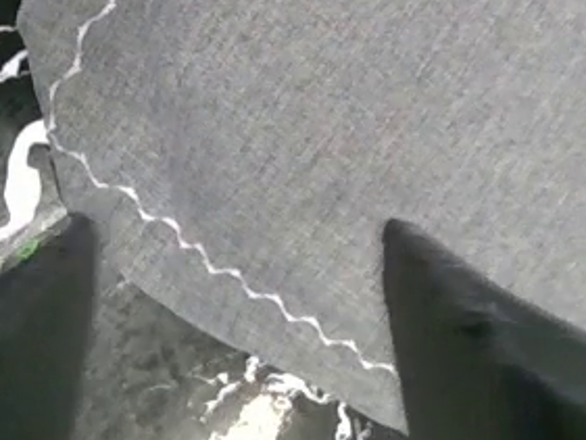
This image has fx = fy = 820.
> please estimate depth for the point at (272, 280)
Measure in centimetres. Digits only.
31.6
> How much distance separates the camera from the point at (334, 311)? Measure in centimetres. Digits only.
33.1
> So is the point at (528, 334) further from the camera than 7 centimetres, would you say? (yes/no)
yes
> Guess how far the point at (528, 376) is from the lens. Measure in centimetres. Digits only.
8.1
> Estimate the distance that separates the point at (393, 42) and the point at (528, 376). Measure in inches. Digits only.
9.8
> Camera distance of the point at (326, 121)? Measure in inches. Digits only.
12.2
